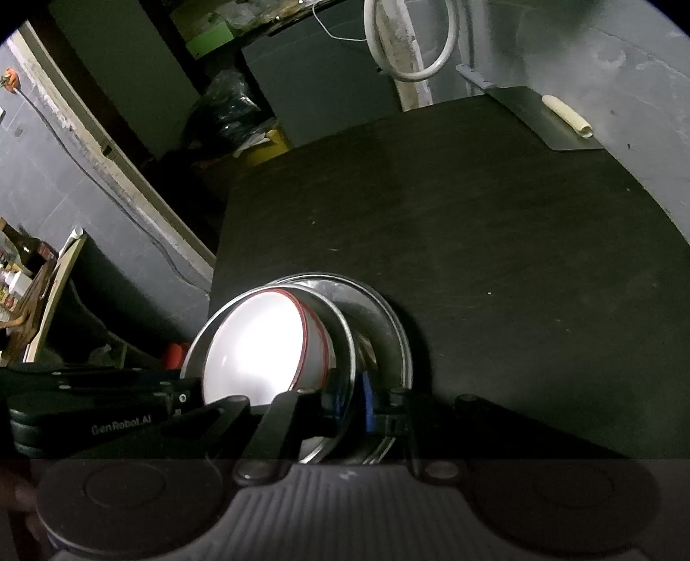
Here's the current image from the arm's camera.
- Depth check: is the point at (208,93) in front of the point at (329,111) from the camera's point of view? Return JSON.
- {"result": false}
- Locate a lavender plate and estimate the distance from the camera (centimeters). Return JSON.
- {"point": null, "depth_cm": null}
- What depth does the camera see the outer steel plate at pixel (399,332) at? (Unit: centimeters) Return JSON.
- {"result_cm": 18.3}
